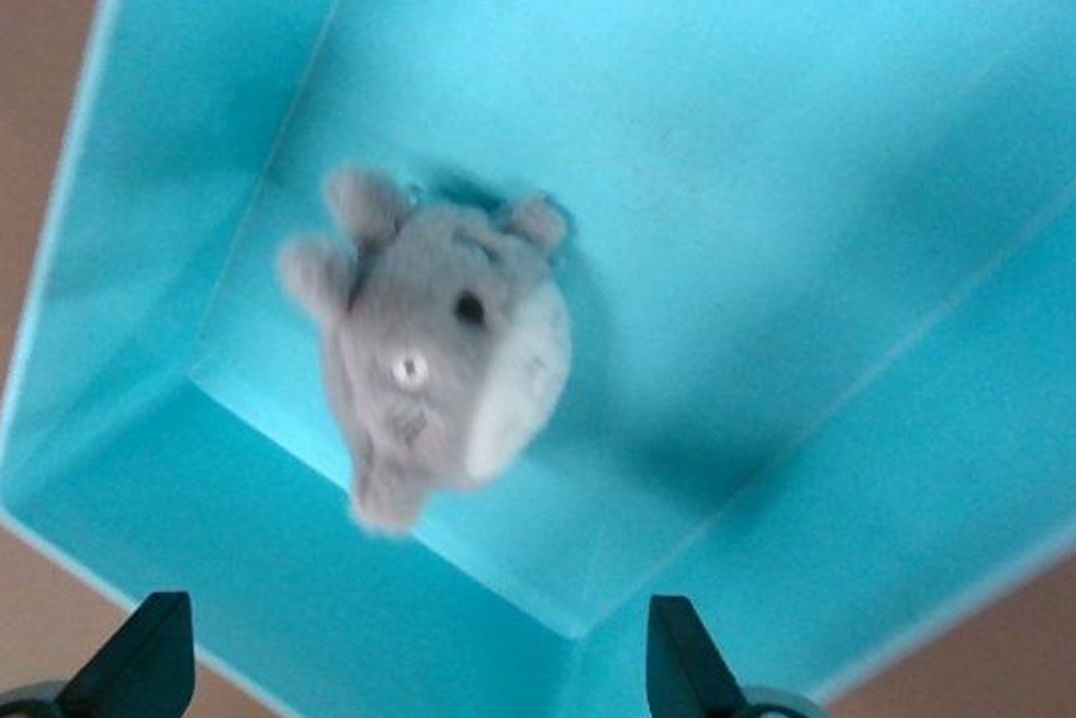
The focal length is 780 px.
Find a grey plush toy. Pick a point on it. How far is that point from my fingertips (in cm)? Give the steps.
Where the fingertips would meet: at (420, 639), depth ~ 16.4 cm
Grey plush toy: at (433, 361), depth ~ 22.1 cm
Forward = object depth - fingertip depth = 22.1 - 16.4 = 5.7 cm
Right of the fingertips ~ 0.0 cm
Down from the fingertips ~ -5.8 cm
Distance = sqrt(forward**2 + right**2 + down**2) = sqrt(5.7**2 + 0.0**2 + (-5.8)**2) = 8.1 cm
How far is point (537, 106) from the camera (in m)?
0.253
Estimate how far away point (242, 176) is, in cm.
27.7
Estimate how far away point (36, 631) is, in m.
0.495
